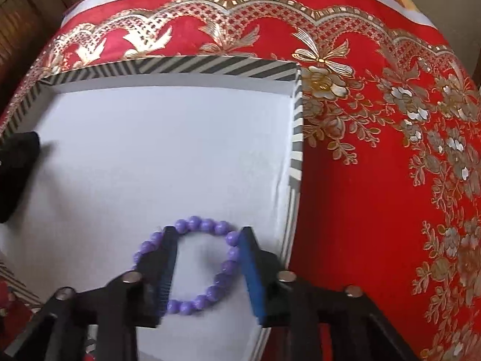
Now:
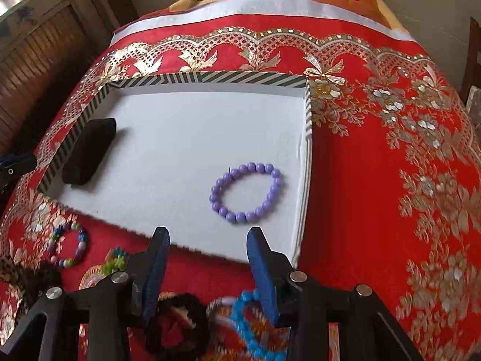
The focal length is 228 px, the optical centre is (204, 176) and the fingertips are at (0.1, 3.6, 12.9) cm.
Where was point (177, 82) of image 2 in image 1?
[110, 75]
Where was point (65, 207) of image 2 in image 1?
out of view
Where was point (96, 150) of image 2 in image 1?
[17, 174]
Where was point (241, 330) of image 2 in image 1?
out of view
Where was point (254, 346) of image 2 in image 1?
out of view
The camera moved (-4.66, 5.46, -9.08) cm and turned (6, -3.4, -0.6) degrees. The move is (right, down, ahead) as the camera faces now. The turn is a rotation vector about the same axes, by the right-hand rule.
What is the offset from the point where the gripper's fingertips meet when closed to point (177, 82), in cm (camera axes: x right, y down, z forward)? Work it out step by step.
Match in image 1: (110, 75)
Lens distortion: too large to triangulate
Estimated depth ≈ 31.9 cm
Right of the camera ≈ -4.1 cm
Down from the camera ≈ -14.1 cm
Offset = (right, down, depth) - fingertips = (-4.1, -14.1, 31.9) - (0.1, 3.6, 12.9) = (-4.2, -17.7, 19.0) cm
If I closed now, would that point be between the fingertips? no
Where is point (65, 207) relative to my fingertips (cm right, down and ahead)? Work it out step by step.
Match in image 1: out of view, so can't triangulate
Estimated depth ≈ 23.5 cm
Right of the camera ≈ -16.7 cm
Down from the camera ≈ 3.7 cm
Offset = (right, down, depth) - fingertips = (-16.7, 3.7, 23.5) - (0.1, 3.6, 12.9) = (-16.8, 0.1, 10.6) cm
If I closed now, would that point be between the fingertips? no
